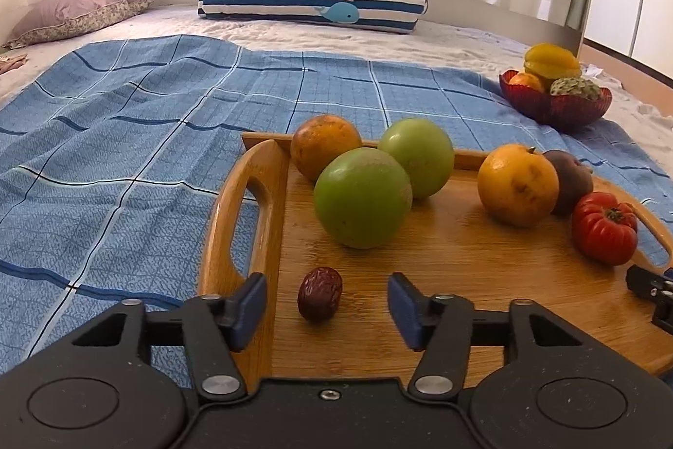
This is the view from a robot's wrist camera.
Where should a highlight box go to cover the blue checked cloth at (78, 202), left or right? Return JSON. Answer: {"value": "left"}
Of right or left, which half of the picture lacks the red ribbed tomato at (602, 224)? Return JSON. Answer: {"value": "left"}
